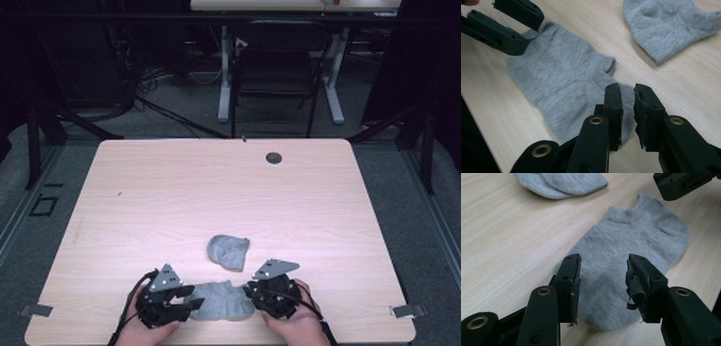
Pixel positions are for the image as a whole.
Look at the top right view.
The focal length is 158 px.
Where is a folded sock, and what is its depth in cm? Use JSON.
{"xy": [671, 24], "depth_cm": 16.0}
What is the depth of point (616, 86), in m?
0.091
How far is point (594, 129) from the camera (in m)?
0.060
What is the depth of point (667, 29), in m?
0.158
